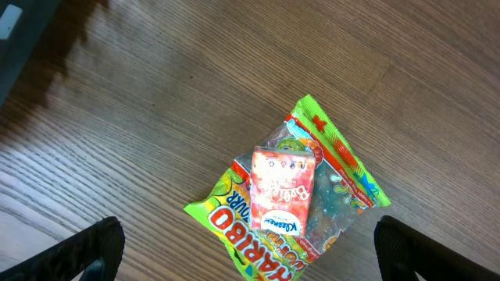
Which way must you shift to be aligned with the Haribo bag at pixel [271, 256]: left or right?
Right
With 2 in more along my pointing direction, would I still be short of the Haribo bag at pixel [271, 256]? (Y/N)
Y
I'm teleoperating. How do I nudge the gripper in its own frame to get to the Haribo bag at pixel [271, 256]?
Right: 0.8 in, down: 5.5 in, forward: 4.0 in
